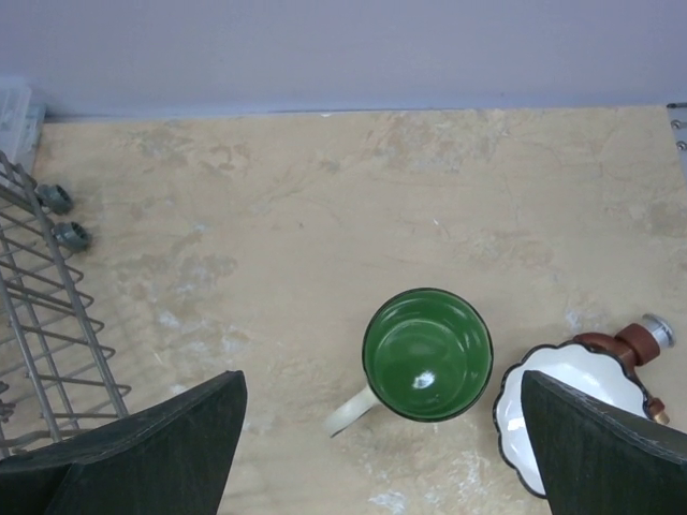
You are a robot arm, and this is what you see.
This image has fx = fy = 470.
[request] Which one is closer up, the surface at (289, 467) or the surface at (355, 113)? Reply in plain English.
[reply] It's the surface at (289, 467).
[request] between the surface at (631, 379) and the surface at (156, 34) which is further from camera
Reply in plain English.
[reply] The surface at (156, 34).
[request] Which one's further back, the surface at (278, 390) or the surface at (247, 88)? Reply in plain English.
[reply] That's the surface at (247, 88).
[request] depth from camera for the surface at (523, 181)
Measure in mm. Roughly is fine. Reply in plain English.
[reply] Its depth is about 506 mm.
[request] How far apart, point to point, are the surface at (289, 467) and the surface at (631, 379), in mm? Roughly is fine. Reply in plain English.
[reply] 325 mm or so.
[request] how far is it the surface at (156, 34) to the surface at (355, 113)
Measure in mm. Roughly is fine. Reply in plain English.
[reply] My estimate is 218 mm.
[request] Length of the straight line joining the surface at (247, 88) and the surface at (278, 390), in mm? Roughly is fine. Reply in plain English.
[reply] roughly 333 mm
